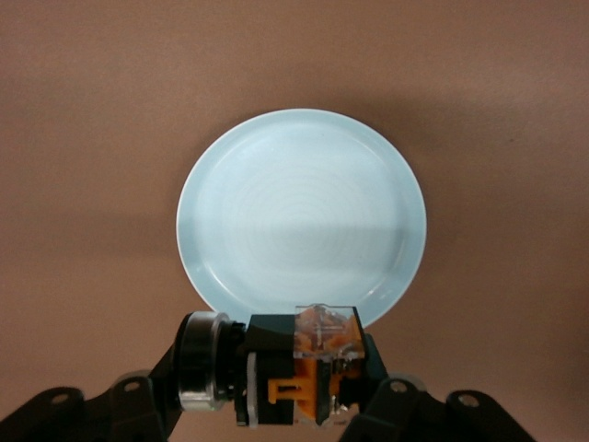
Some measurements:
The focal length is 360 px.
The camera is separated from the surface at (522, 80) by 0.25 m.
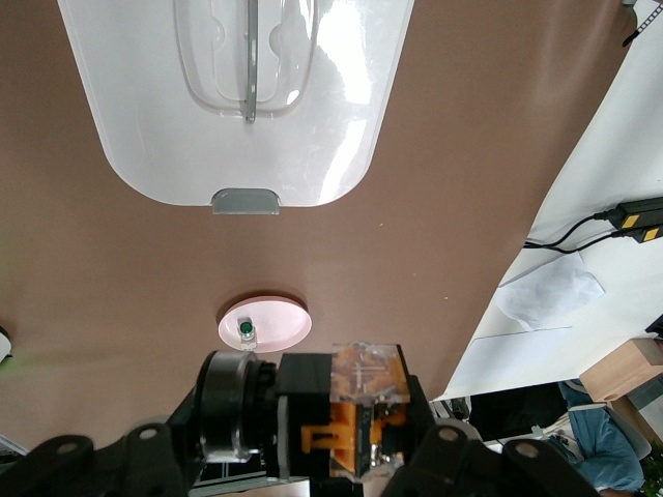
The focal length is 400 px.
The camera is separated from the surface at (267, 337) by 0.84 m.
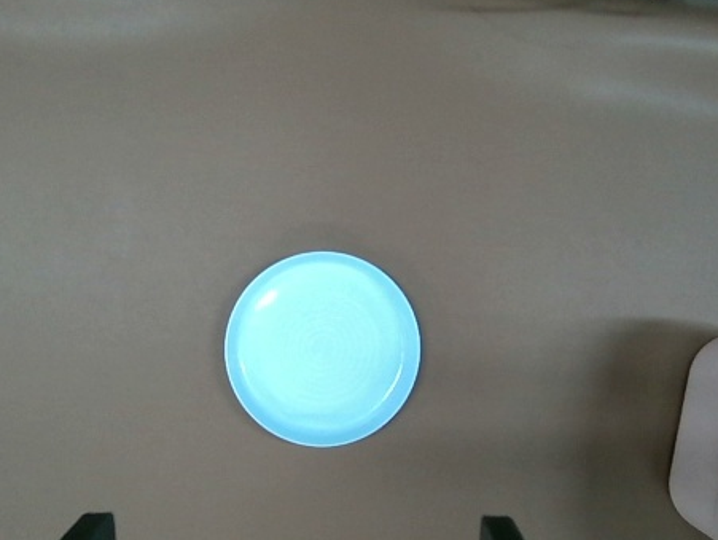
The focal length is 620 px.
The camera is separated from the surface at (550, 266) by 0.63 m.
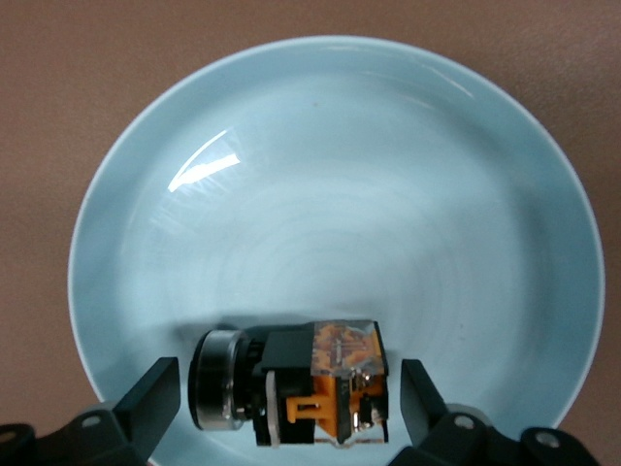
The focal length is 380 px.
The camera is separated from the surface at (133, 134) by 0.12 m.
